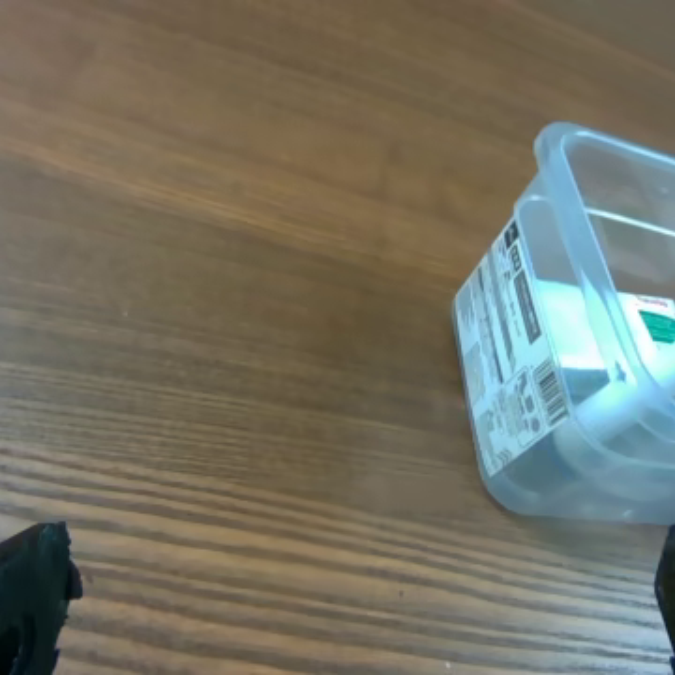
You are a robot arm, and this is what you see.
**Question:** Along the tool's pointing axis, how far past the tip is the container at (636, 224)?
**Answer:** 0.199 m.

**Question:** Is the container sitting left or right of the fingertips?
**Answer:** Right.

